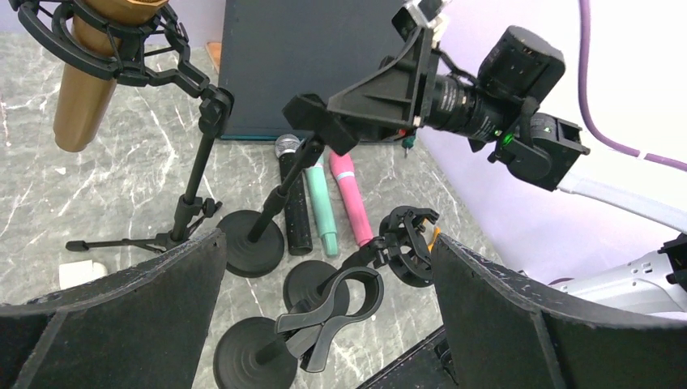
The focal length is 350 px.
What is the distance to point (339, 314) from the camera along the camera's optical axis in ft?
0.998

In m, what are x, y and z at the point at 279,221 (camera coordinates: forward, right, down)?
(0.589, -0.107, 0.042)

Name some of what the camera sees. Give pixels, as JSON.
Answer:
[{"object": "black ring cradle", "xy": [130, 49]}]

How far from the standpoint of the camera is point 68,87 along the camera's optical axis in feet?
0.843

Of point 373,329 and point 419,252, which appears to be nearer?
point 419,252

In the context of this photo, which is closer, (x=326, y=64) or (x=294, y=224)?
(x=294, y=224)

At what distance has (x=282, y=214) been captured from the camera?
60.2cm

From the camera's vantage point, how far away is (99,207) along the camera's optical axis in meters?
0.465

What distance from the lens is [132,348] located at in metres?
0.082

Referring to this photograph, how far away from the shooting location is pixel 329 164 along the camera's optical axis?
72.7 centimetres

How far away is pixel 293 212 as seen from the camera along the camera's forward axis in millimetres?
585

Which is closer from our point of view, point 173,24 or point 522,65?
point 173,24

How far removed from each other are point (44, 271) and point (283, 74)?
0.436 meters

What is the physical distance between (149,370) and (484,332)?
8.9cm

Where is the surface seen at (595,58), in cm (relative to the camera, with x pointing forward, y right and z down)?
(67.1, 49.1, -26.8)

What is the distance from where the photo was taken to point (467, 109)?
1.228 ft

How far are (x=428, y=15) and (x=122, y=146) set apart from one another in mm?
468

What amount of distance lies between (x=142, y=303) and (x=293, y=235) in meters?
0.478
